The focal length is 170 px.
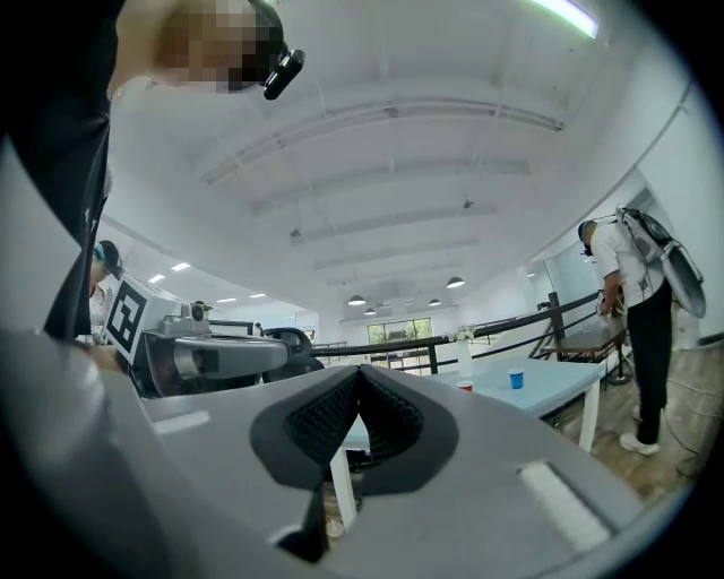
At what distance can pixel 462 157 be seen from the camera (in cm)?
237.7

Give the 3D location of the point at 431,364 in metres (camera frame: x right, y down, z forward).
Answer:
(0.601, 0.711, 1.356)

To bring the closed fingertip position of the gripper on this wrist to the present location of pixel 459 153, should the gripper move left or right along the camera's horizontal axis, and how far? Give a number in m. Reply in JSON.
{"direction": "right", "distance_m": 1.672}

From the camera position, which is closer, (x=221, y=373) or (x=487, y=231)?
(x=221, y=373)

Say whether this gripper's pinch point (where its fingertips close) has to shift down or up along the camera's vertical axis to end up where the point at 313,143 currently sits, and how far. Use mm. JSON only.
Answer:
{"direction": "up", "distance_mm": 2082}

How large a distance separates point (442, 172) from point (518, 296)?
147.60 inches

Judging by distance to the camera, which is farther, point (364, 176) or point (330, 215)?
point (330, 215)

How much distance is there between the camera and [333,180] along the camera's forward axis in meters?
2.78

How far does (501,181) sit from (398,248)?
3.40 metres

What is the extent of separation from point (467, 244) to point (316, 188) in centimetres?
490.3

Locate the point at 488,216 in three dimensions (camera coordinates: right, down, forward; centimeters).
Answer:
(348.8, -185.8, 397.4)

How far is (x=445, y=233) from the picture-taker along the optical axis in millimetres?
4780

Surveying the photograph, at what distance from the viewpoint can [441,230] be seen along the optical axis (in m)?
4.63

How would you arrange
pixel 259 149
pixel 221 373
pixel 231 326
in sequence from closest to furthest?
pixel 221 373
pixel 231 326
pixel 259 149

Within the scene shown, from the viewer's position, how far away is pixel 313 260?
5.65 m

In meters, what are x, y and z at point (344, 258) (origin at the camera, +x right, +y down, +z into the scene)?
(-0.609, -0.836, 5.679)

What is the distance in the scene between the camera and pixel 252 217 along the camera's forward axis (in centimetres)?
321.2

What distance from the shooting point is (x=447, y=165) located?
101.19 inches

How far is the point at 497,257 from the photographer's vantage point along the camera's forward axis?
431.5 centimetres

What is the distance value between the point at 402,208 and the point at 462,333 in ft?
11.55

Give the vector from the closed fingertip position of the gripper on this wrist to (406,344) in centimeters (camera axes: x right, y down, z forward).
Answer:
(39.0, 47.9, 131.3)

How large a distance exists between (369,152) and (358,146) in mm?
211

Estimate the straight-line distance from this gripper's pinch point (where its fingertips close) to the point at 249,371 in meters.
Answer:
0.09

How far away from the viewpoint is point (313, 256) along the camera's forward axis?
5370 millimetres

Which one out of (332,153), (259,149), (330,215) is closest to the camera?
(259,149)

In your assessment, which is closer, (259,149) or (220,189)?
(259,149)
